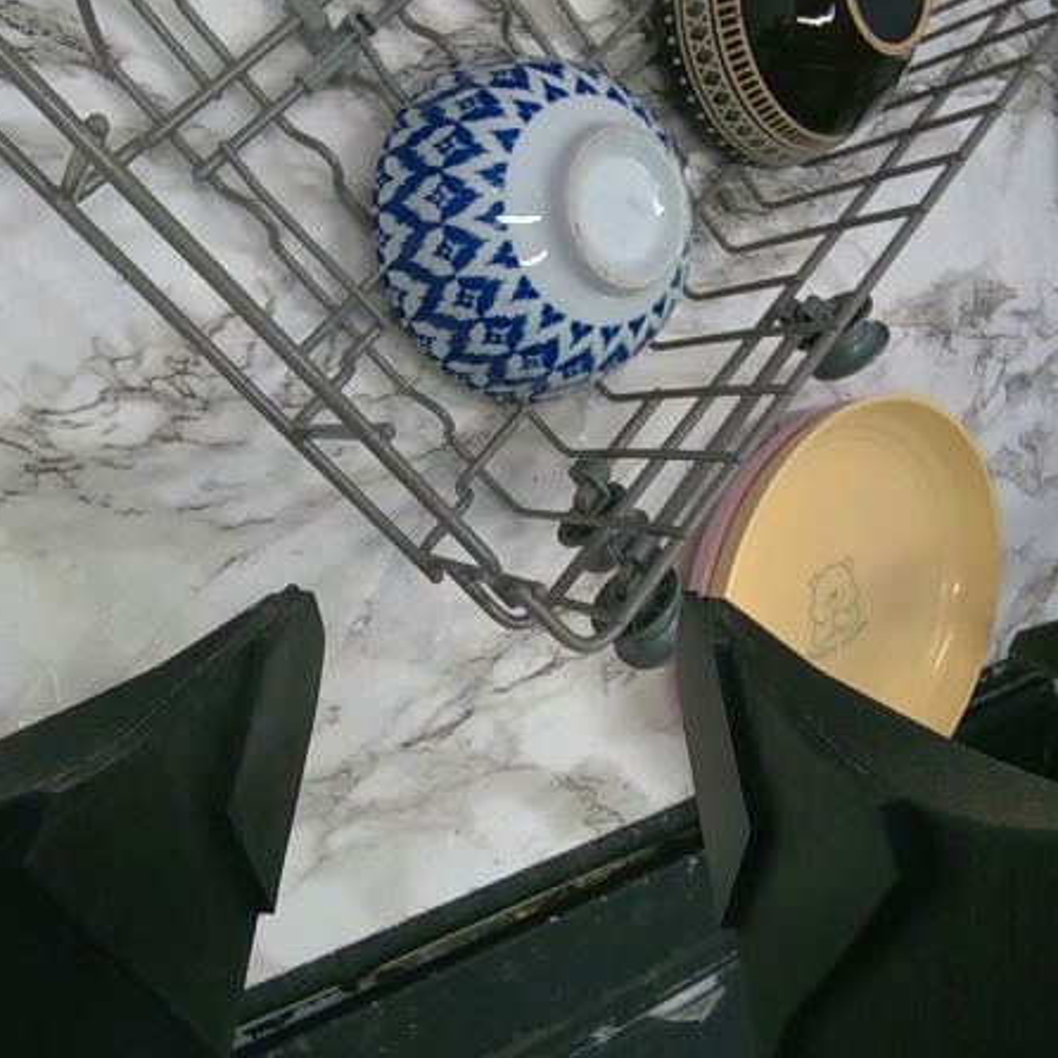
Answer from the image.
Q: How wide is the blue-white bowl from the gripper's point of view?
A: Around 3.8 inches, I'd say.
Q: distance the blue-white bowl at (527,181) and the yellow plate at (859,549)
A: Estimated: 10.0 inches.
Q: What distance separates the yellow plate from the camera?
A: Looks like 17.2 inches.
